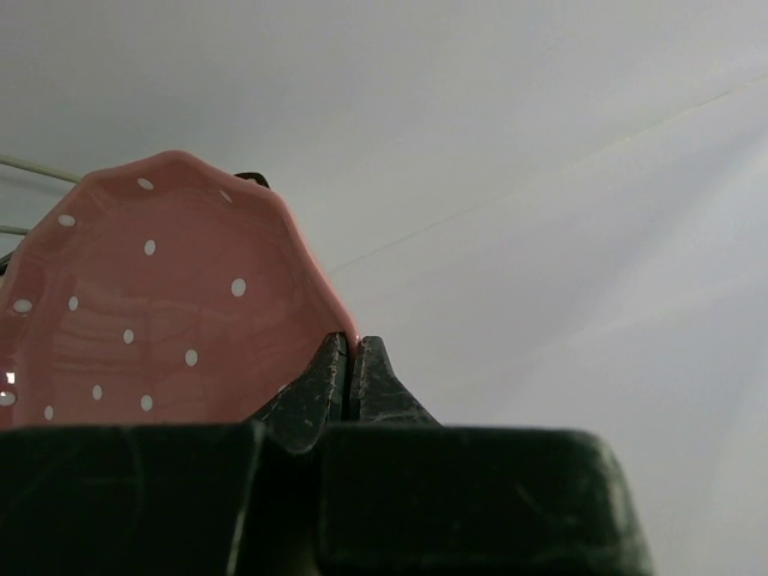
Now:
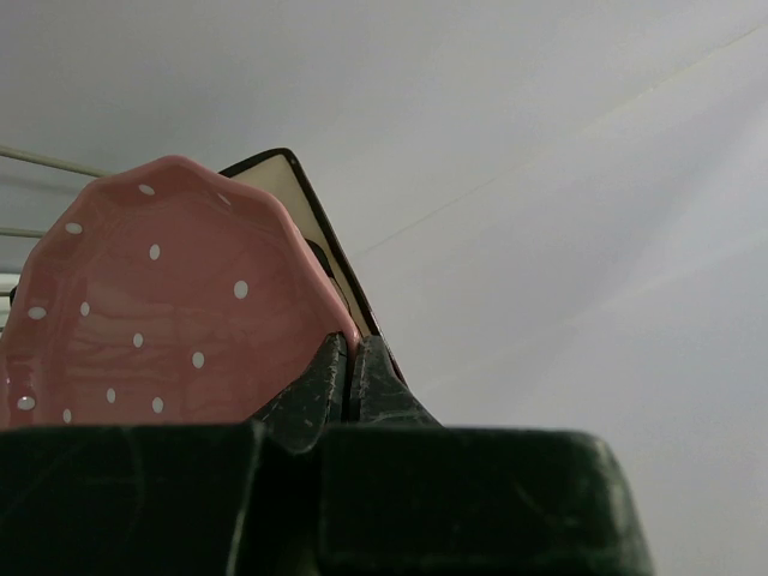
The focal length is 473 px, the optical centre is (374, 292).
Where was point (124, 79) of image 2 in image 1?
[101, 86]
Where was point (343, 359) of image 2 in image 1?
on the gripper
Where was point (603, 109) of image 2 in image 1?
[581, 153]
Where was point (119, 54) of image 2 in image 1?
[97, 62]
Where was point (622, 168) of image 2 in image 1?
[595, 211]
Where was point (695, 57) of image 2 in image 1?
[671, 114]
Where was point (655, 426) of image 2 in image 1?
hidden
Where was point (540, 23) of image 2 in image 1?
[522, 70]
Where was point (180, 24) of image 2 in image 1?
[161, 41]
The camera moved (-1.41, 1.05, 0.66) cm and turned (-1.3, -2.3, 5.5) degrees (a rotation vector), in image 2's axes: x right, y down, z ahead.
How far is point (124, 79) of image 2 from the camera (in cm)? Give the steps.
Same point in image 1: (101, 86)
Lens distortion: small
With the camera's turn undone = (101, 86) rotated by (1.3, 2.3, -5.5) degrees = (105, 104)
Disparity in y = 104 − 79 = 25 px
Pixels from centre = 104 − 292 = -188 px
Depth = (focal length × move down − pixels from centre × move ahead) / disparity = (473 × 1.05 − (-188) × 0.66) / 25 = (496.65 − (-124.08)) / 25 = 620.73 / 25 = 24.8 cm
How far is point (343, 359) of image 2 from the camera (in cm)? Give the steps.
Same point in image 1: it moves with the camera, so can't triangulate
Depth ≈ 12.0 cm
